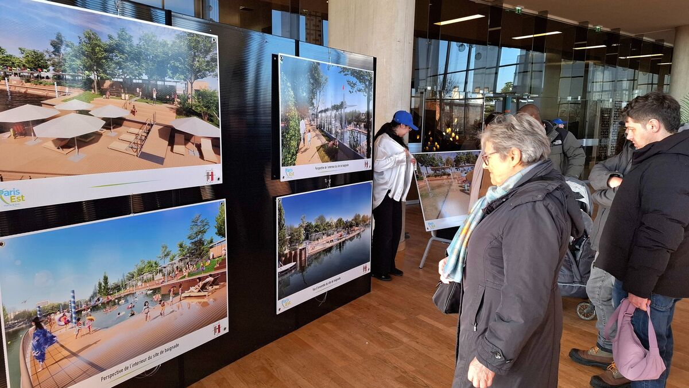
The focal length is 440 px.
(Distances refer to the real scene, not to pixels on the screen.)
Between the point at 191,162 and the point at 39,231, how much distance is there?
82 cm

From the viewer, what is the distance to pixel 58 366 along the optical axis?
2072mm

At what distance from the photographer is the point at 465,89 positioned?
873 centimetres

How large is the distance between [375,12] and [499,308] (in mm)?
4512

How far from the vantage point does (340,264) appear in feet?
12.7

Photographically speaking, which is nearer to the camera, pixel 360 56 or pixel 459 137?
pixel 360 56

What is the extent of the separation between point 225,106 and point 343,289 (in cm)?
208

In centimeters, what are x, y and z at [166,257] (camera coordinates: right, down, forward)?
(-100, 36, 246)

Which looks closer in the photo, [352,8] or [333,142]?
[333,142]

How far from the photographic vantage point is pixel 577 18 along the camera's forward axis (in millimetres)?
10930

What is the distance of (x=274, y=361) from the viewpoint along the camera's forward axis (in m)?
3.10

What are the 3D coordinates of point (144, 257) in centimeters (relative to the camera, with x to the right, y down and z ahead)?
(-107, 34, 236)

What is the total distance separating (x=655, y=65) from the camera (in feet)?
46.0

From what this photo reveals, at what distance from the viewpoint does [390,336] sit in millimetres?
3529

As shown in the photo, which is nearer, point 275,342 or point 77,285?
point 77,285

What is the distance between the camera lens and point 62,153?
6.50 ft

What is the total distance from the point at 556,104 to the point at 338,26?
7.67 metres

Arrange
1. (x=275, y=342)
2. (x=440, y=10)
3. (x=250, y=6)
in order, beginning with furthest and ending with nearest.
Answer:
1. (x=440, y=10)
2. (x=250, y=6)
3. (x=275, y=342)

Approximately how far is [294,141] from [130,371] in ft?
5.80

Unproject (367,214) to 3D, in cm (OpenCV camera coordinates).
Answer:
(21, 19, 414)

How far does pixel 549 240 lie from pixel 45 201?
2094 millimetres

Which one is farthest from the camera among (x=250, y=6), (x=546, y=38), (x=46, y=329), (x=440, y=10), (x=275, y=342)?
(x=546, y=38)

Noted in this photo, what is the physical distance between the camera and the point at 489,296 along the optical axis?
5.36 feet
